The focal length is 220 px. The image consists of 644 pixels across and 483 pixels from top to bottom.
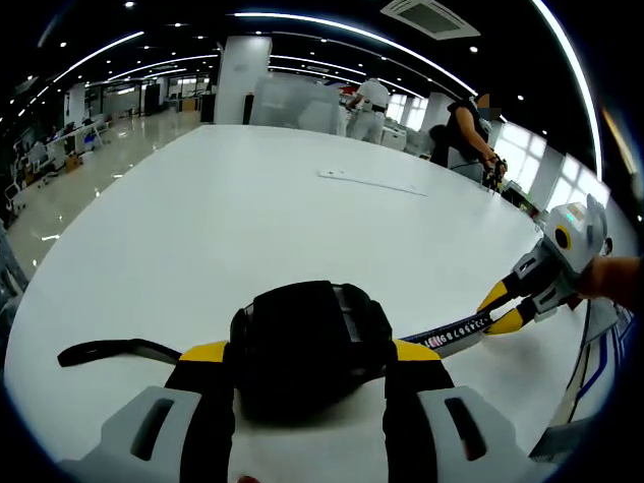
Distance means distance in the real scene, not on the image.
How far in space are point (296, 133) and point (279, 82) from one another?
35.6 cm

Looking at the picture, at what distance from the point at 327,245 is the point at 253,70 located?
4.55m

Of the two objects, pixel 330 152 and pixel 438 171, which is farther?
pixel 438 171

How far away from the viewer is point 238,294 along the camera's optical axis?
0.18m

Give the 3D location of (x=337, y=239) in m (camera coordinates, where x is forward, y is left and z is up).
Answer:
(0.273, -0.019, 0.003)

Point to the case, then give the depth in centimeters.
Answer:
(309,339), 7.9 centimeters

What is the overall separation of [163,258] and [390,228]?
31.4 centimetres

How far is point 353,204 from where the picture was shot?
0.37 metres

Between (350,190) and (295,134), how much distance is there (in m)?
0.55

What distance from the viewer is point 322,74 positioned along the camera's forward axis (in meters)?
5.12

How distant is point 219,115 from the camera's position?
3400mm

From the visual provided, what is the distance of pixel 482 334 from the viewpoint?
181 mm

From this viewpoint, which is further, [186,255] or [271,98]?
[271,98]

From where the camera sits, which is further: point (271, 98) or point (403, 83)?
point (403, 83)

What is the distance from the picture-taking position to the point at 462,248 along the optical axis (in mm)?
340

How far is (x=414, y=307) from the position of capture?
8.13 inches

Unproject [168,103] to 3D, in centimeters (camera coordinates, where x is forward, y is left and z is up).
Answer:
(363.2, 394.5, 363.3)

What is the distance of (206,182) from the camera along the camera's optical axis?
0.33 meters
